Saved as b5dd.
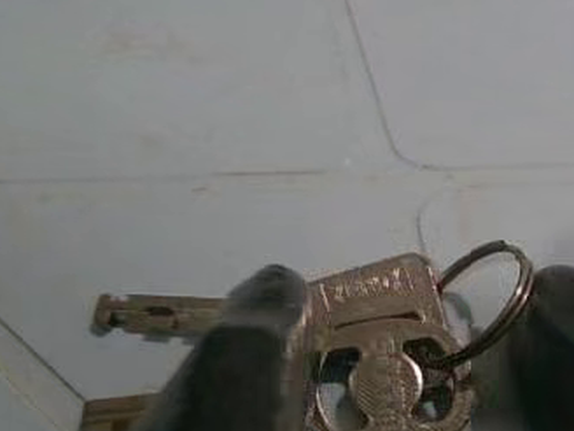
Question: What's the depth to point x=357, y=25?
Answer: 15.9 cm

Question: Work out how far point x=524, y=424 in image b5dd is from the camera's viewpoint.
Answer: 9.2 cm

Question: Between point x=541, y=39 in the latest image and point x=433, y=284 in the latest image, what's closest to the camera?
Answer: Point x=433, y=284 in the latest image

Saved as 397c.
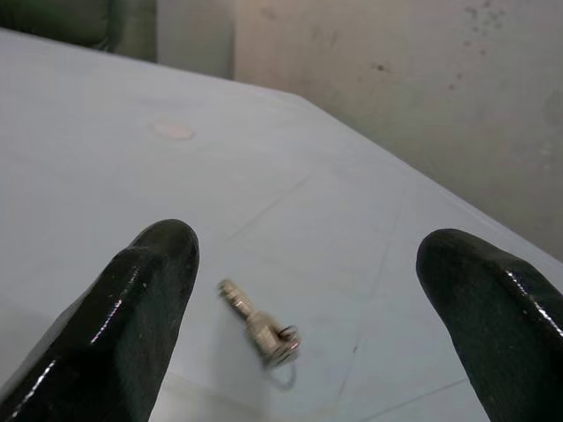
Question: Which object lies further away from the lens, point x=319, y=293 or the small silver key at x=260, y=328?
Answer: Point x=319, y=293

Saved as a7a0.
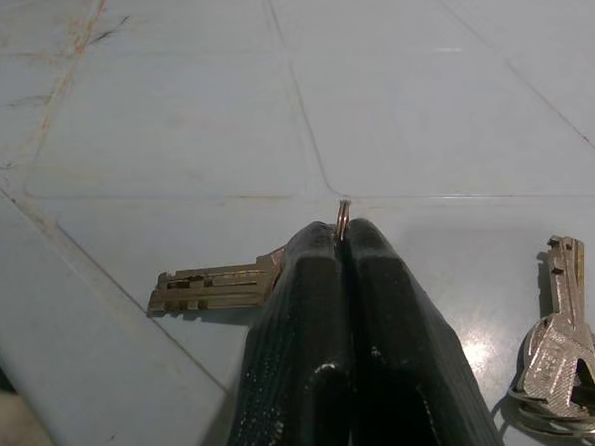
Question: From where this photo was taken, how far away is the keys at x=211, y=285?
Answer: 10.8 cm

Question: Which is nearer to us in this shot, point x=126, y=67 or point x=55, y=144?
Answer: Point x=55, y=144

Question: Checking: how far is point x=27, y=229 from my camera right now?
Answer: 12.3 cm

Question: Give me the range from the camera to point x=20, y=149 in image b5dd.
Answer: 14.0 cm

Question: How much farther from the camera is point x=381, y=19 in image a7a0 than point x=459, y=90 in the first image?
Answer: 8.8 cm

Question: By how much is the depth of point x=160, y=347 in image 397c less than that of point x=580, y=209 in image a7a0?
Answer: 5.0 cm

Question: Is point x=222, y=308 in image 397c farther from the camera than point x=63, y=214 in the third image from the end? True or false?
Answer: True

